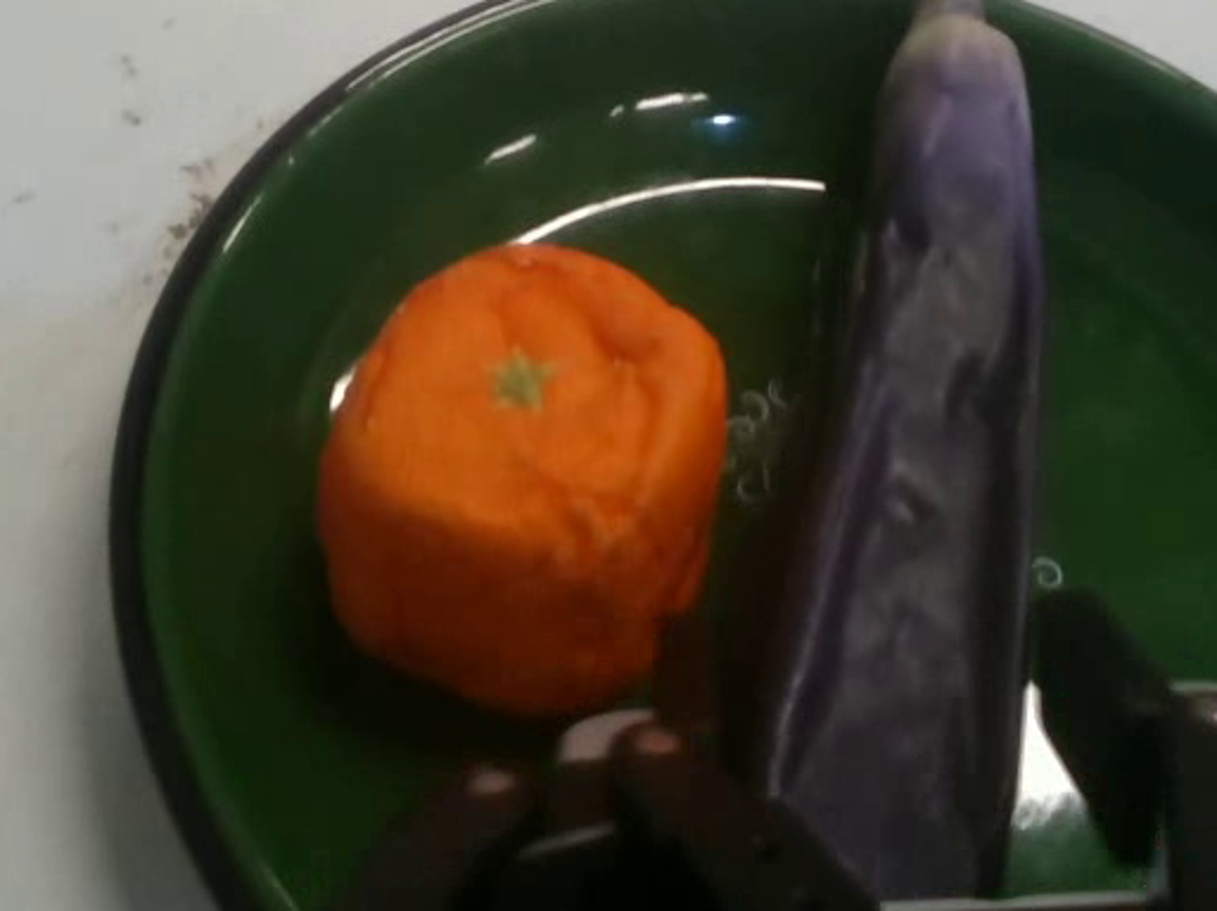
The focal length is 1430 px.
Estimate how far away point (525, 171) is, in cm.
27.4
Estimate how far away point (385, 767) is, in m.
0.214
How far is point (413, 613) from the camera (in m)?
0.200
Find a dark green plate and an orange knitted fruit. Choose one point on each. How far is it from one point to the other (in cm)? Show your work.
Dark green plate: pixel (259, 456), depth ~ 22.6 cm
Orange knitted fruit: pixel (523, 482), depth ~ 18.9 cm
Gap across the image ~ 4.4 cm
Depth gap = 22.6 - 18.9 = 3.7 cm
Total distance = sqrt(gap across the image**2 + depth gap**2) = sqrt(4.4**2 + 3.7**2) = 5.7 cm
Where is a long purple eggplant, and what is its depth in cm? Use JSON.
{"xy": [924, 456], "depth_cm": 21.1}
